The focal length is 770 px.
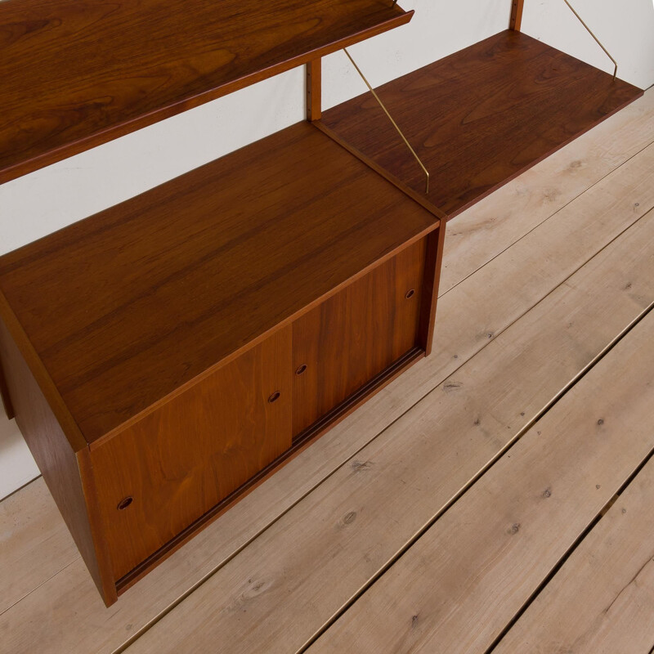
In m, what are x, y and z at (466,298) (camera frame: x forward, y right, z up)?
(2.34, 0.42, 0.09)

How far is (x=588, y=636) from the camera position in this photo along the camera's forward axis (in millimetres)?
1631

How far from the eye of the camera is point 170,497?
5.07ft

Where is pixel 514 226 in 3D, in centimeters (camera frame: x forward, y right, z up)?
(257, 62, 34)

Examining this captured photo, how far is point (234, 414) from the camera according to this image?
154 cm

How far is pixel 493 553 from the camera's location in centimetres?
175

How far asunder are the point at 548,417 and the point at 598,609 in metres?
0.52

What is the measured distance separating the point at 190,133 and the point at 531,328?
1160 millimetres

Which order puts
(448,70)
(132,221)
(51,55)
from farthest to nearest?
1. (448,70)
2. (132,221)
3. (51,55)

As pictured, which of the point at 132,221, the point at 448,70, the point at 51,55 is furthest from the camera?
the point at 448,70

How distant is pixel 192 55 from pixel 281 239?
1.33 ft

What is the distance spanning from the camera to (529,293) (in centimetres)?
235

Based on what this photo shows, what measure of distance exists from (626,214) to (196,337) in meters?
1.83

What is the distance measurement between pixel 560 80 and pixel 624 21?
3.46 ft

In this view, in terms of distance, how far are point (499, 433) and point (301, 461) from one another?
516 millimetres

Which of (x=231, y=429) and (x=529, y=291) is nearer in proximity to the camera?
(x=231, y=429)

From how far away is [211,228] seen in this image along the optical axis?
1.54 meters

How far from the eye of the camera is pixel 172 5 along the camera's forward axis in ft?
4.37

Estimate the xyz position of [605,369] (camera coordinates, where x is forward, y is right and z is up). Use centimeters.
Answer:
(215, 77, -12)

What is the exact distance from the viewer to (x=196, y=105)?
1.19m

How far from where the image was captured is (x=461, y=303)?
7.61 ft

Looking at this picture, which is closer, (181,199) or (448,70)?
(181,199)

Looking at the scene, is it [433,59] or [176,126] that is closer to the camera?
[176,126]
